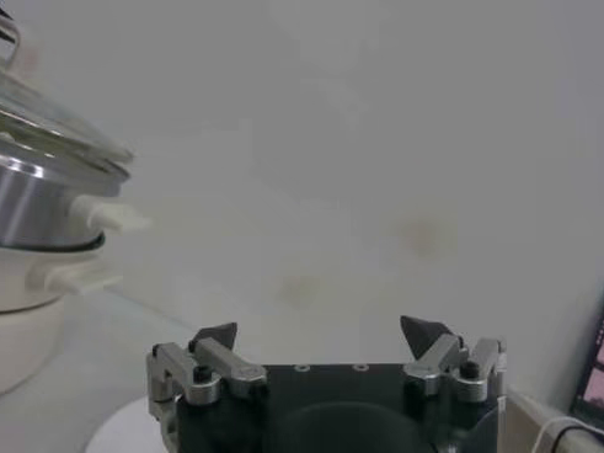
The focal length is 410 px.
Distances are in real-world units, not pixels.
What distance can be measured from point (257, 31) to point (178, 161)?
0.247 metres

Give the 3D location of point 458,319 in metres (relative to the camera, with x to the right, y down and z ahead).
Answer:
(0.267, 0.159, 0.687)

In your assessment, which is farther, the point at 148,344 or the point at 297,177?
the point at 297,177

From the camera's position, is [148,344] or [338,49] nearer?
[148,344]

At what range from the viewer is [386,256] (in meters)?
0.678

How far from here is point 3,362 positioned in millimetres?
327

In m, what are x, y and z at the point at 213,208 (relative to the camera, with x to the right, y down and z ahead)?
(-0.147, -0.029, 0.673)

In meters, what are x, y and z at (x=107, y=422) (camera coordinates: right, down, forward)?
(-0.177, 0.178, 0.362)

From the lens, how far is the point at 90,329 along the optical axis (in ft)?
1.758

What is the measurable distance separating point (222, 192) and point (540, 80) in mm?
555

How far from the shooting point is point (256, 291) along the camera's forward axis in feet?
2.230

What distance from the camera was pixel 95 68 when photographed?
679 mm

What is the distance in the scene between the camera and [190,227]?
67.5cm

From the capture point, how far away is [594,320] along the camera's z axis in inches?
27.26

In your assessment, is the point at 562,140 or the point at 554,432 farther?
the point at 562,140

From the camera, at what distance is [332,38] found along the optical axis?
65.6 centimetres

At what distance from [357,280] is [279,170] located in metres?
0.223

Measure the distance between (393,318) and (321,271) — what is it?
0.479 feet

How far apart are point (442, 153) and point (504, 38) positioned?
0.209 metres

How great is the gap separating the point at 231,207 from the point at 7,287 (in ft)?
1.294

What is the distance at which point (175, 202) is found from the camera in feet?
2.210
